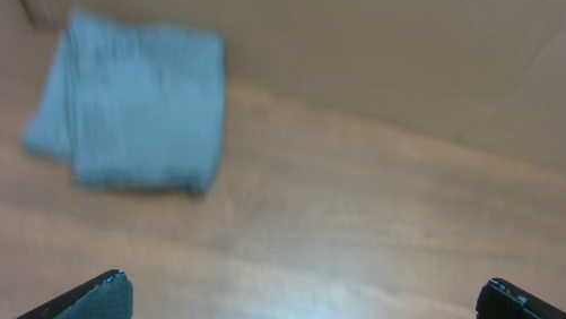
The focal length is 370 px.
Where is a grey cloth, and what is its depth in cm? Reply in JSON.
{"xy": [127, 121], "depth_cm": 55.7}
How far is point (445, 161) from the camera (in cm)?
77.2
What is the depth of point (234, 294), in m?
0.505
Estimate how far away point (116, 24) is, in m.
0.683
